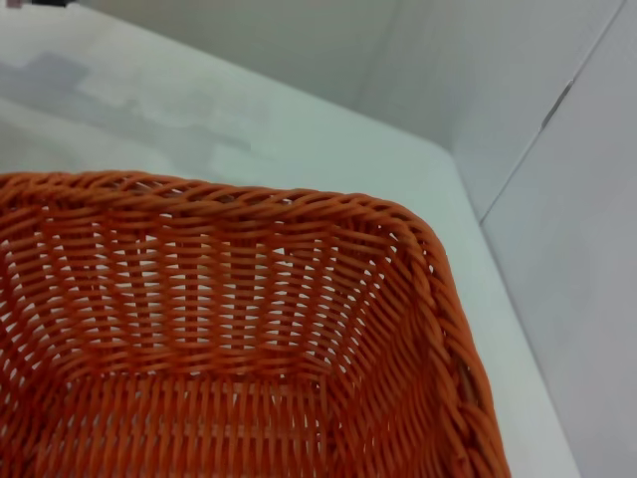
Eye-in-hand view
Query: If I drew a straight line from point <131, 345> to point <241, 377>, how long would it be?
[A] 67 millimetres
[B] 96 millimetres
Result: [A] 67 millimetres
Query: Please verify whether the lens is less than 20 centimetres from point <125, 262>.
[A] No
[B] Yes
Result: [A] No
